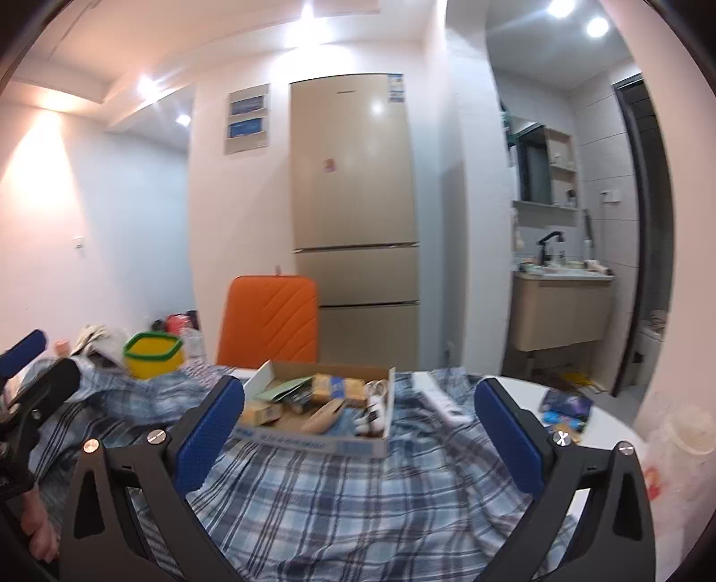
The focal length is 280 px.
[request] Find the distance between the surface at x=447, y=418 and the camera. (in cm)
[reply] The camera is separated from the surface at x=447, y=418 by 34.2 centimetres.
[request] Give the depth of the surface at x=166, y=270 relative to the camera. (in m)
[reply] The surface at x=166, y=270 is at a depth of 2.791 metres.
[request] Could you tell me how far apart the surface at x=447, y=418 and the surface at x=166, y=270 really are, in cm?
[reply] Measured in 3D, the distance from the surface at x=447, y=418 to the surface at x=166, y=270 is 352.4 centimetres.
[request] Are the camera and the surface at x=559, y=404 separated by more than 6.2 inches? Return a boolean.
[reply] True
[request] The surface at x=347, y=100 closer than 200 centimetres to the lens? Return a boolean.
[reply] True
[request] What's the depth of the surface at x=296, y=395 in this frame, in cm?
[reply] The depth of the surface at x=296, y=395 is 43.1 centimetres.
